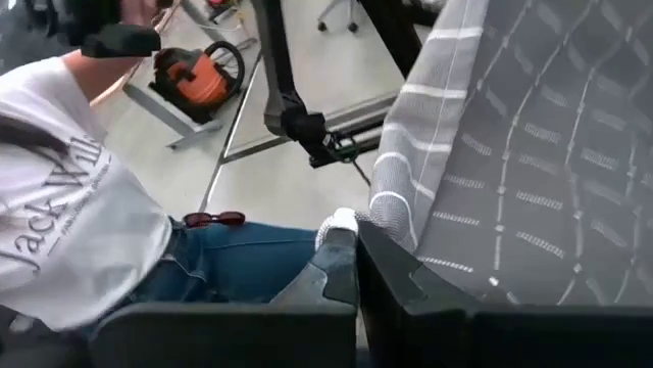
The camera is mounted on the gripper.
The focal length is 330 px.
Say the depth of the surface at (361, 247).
The distance between the lens and the surface at (361, 247) is 8.9 centimetres.

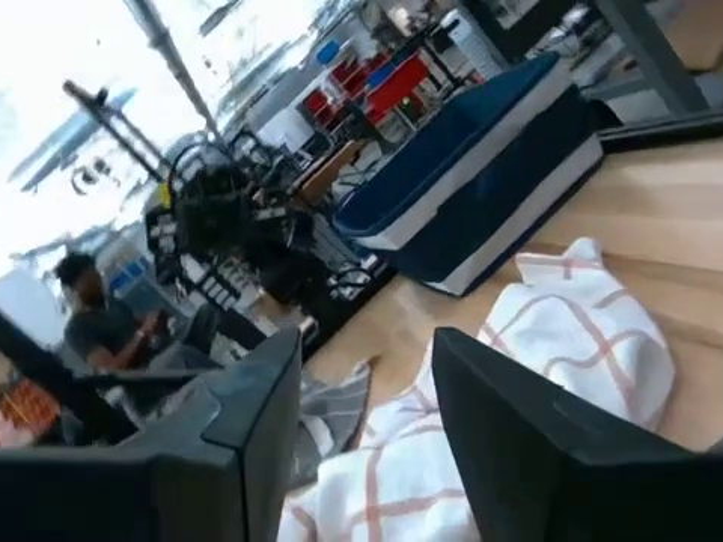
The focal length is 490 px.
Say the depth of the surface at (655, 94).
The distance between the lens and the surface at (655, 94) is 178.2 centimetres.

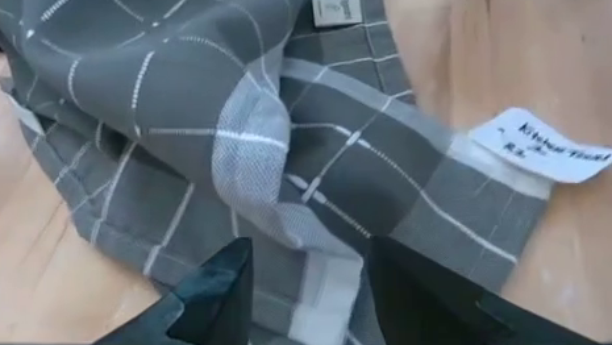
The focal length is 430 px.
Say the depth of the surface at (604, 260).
The distance between the lens and the surface at (604, 260) is 15.7 centimetres.

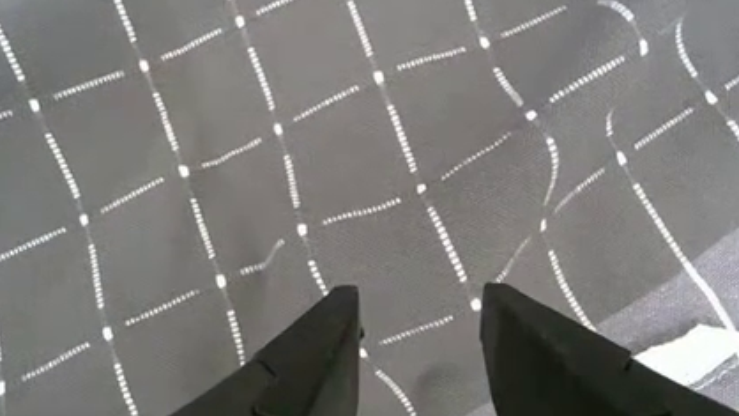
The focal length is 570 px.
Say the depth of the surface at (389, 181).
The distance between the lens and the surface at (389, 181) is 17.7 centimetres.

